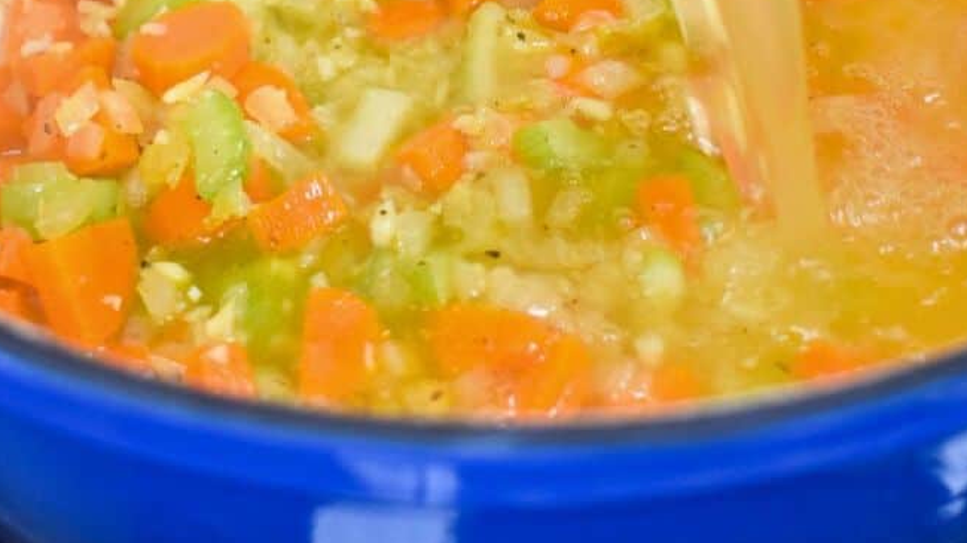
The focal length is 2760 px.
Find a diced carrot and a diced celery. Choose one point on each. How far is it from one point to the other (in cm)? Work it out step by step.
Diced carrot: at (511, 359), depth ≈ 39.8 cm
Diced celery: at (216, 143), depth ≈ 43.3 cm
Gap in the image plane ≈ 5.4 cm
Depth gap = 43.3 - 39.8 = 3.5 cm
Total distance = sqrt(gap in the image plane^2 + depth gap^2) = sqrt(5.4^2 + 3.5^2) = 6.4 cm
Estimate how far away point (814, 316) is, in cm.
40.8
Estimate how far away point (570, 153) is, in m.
0.433
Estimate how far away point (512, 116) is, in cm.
44.3
